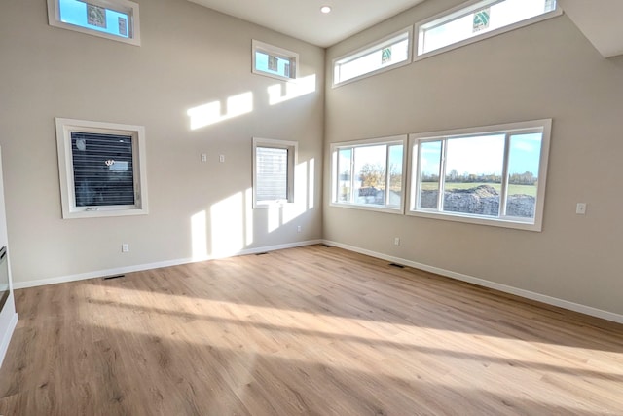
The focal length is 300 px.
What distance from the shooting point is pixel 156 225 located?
4.69 m

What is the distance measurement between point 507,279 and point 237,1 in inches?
221

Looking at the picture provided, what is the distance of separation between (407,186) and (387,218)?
2.30 feet

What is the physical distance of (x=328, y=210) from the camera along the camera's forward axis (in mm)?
6602

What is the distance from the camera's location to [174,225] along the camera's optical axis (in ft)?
15.9

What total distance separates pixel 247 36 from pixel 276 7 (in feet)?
2.67

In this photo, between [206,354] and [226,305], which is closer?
[206,354]

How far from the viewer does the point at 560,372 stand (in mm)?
2295

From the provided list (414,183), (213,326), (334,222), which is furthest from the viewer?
(334,222)

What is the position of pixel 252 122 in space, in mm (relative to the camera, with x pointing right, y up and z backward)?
(-1093, 1590, -5520)

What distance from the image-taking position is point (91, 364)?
230cm

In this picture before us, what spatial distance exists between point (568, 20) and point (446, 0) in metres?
1.63

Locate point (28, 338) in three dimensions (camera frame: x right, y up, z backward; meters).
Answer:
(-2.51, -1.16, -2.64)

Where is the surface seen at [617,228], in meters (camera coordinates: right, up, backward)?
(3.17, -0.21, -3.07)

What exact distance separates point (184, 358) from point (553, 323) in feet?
11.7

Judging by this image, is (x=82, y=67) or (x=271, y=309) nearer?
(x=271, y=309)

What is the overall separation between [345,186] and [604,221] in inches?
159

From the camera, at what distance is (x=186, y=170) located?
16.0ft

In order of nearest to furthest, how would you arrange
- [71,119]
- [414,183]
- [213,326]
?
[213,326] < [71,119] < [414,183]

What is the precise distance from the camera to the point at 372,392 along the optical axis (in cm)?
206

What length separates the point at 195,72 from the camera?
15.8ft

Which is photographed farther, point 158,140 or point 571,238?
point 158,140

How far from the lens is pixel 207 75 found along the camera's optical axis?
16.2 ft
